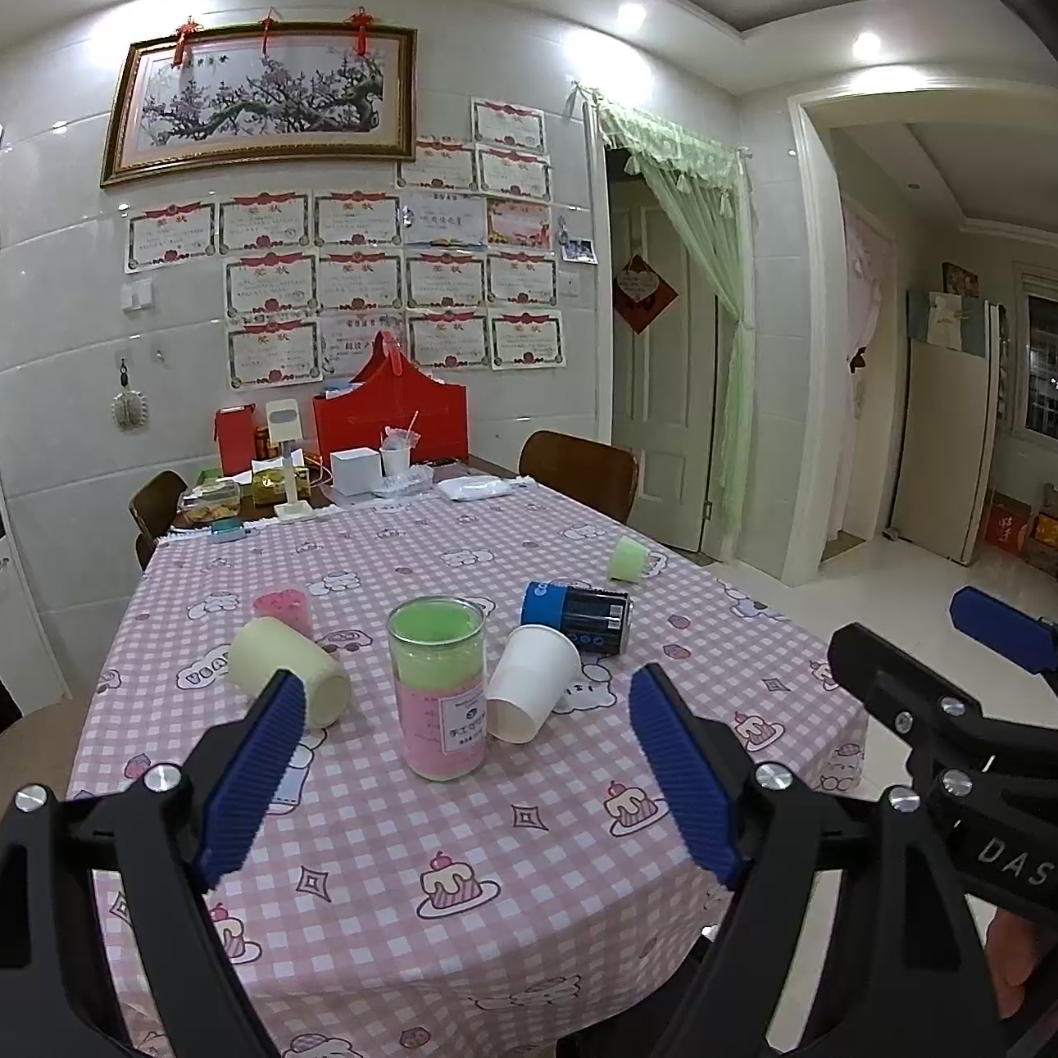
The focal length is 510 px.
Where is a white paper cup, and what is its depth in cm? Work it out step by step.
Pixel: (535, 671)
Edges: (498, 663), (555, 704)
Size in pixels = sqrt((555 - 498)**2 + (704 - 663)**2) = 70 px
Real size ~ 5.8 cm
Distance = focal length * real size / size in pixels = 510 * 5.8 / 70 = 42.3 cm
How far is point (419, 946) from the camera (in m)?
0.227
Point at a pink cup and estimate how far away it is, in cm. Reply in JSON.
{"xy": [285, 605], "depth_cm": 49.8}
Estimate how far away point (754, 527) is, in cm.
226.8
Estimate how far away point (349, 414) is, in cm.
126.9
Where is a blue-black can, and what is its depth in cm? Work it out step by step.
Pixel: (594, 619)
Edges: (522, 611), (628, 626)
Size in pixels = sqrt((628 - 522)**2 + (626 - 611)**2) = 107 px
Real size ~ 11.0 cm
Distance = focal length * real size / size in pixels = 510 * 11.0 / 107 = 52.4 cm
